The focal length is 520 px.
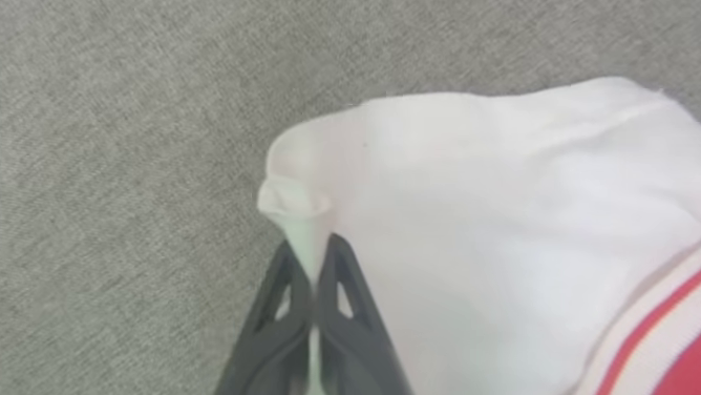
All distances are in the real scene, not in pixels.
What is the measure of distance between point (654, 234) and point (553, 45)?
60mm

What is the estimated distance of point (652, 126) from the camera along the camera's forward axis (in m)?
0.144

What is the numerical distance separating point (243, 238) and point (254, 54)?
0.055 meters

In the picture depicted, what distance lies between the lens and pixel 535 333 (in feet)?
0.452

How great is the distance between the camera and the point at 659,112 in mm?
145

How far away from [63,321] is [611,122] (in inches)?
6.53

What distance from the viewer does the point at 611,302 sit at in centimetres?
13.8

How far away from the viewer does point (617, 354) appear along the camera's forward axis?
0.445 ft

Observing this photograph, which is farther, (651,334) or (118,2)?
(118,2)

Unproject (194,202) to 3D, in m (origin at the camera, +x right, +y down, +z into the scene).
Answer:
(-0.045, 0.001, 0.148)

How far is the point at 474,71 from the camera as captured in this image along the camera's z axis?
15.0 cm

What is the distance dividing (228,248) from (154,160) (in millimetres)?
35

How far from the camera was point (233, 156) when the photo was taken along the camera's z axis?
0.149 metres

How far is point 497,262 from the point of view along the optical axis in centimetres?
14.0

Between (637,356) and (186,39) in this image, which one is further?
(186,39)

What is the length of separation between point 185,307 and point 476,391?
84mm

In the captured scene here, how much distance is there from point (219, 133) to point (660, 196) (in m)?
0.124

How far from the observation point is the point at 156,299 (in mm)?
144

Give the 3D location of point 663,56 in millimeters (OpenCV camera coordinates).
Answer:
(91, -41, 150)

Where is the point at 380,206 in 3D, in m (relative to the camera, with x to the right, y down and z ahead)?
(0.008, 0.002, 0.142)
